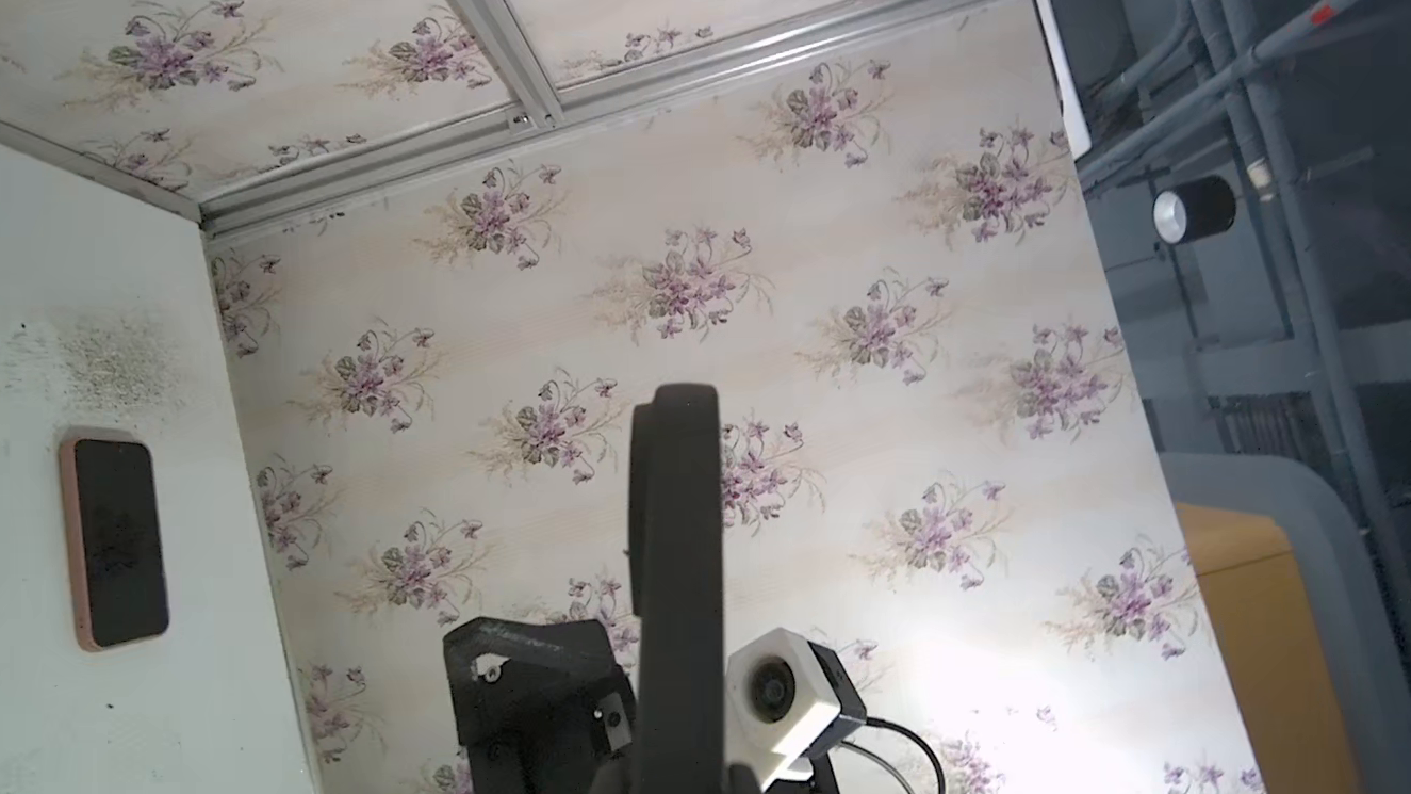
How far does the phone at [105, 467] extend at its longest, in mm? 151 mm.
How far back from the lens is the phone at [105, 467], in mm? 560 mm.
